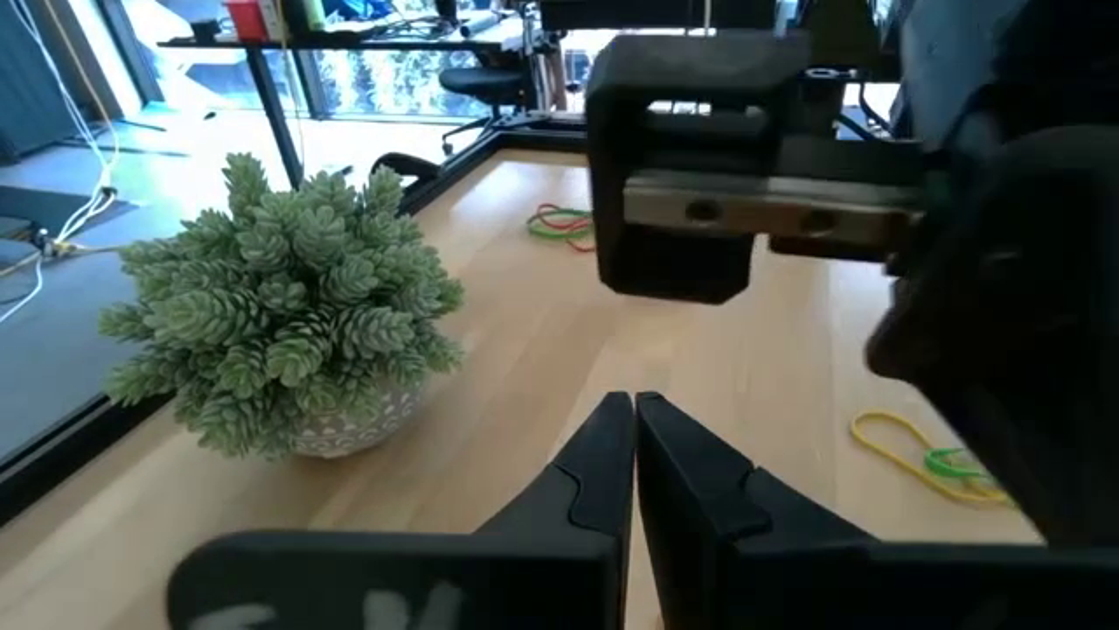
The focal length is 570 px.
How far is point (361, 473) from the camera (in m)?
0.291
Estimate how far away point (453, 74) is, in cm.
296.9
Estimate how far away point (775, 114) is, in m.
0.088
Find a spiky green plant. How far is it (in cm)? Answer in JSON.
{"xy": [298, 291], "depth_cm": 22.8}
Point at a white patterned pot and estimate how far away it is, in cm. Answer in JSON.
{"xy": [340, 434], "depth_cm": 27.4}
